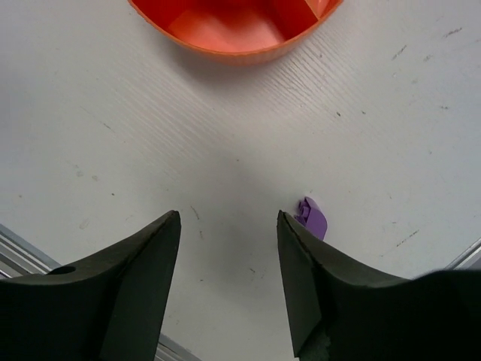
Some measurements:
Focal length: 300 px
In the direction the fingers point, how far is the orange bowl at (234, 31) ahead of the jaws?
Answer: Still 15.8 cm.
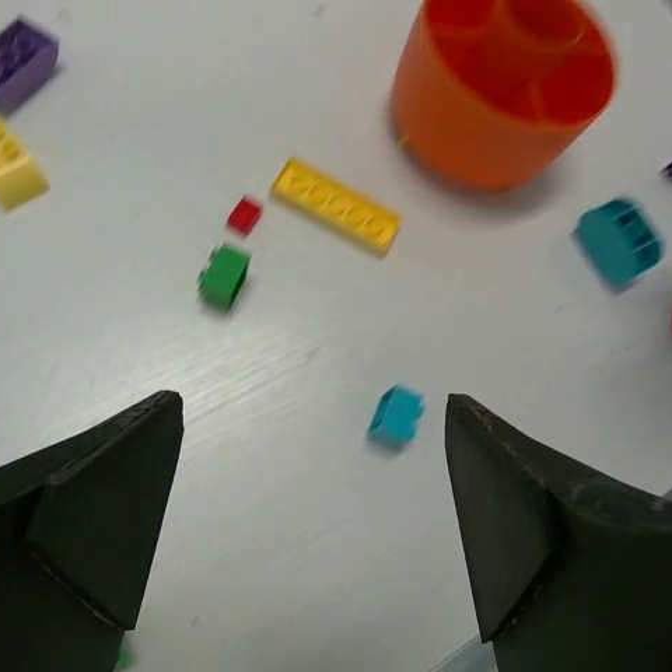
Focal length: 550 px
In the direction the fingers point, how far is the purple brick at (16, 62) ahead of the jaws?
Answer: Still 30.2 cm.
